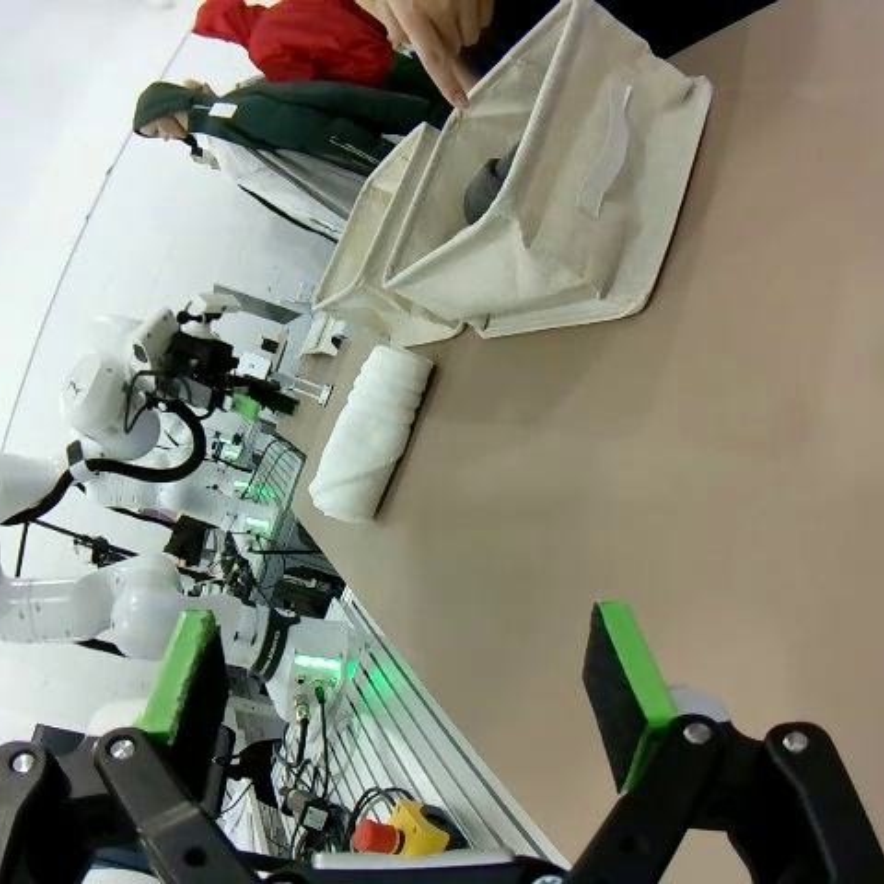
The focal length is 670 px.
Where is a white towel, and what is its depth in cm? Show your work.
Location: (372, 428)
Edges: (333, 516), (408, 352)
Span in pixels = sqrt((408 - 333)^2 + (516 - 352)^2) = 180 px
True span: about 20.7 cm
Distance from the camera = focal length * true span / span in pixels = 670 * 20.7 / 180 = 77.0 cm
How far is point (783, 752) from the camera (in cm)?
8.5
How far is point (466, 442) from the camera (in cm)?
62.6
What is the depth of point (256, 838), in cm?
118.5
